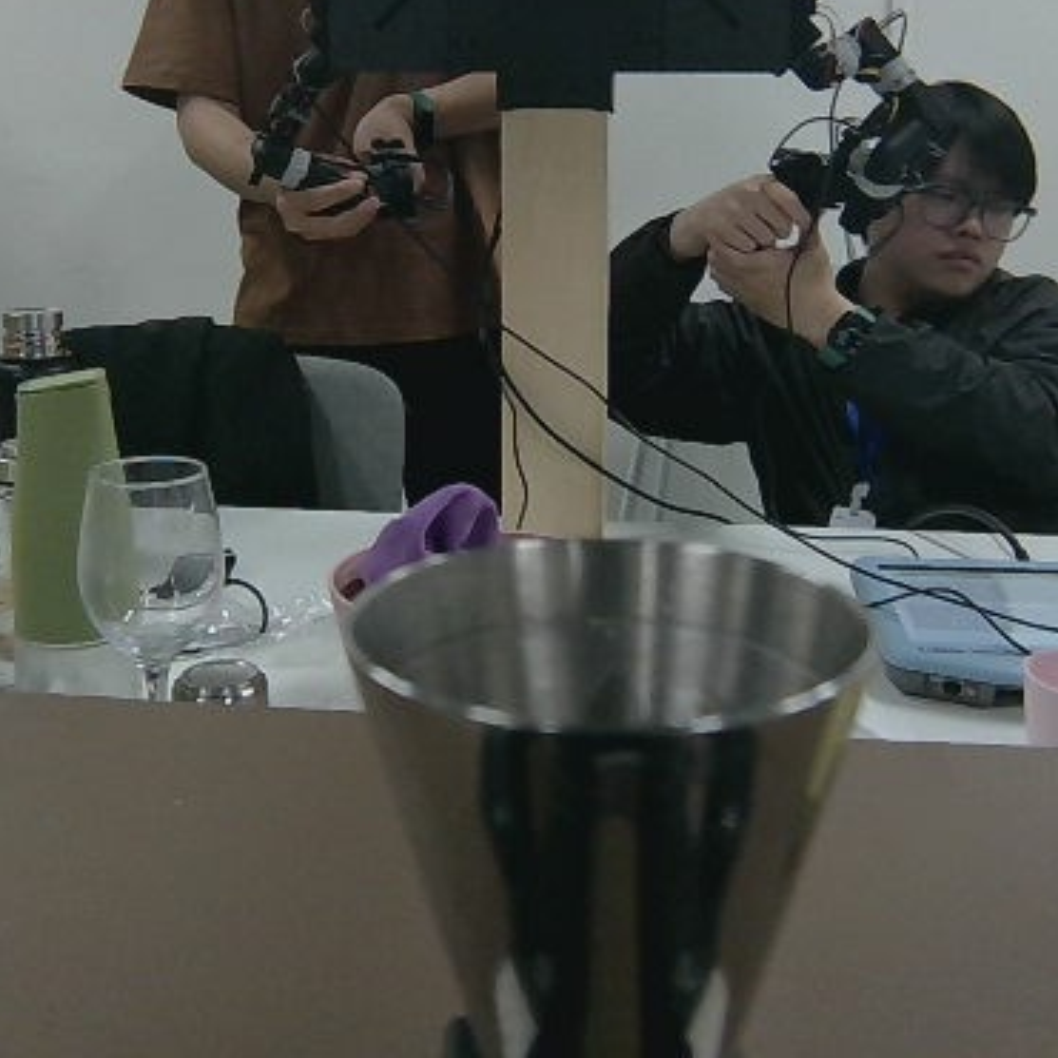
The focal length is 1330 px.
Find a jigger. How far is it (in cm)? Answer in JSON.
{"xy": [617, 759], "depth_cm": 19.9}
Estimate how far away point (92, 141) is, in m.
2.496
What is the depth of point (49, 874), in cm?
48.5
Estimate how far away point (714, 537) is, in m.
1.255
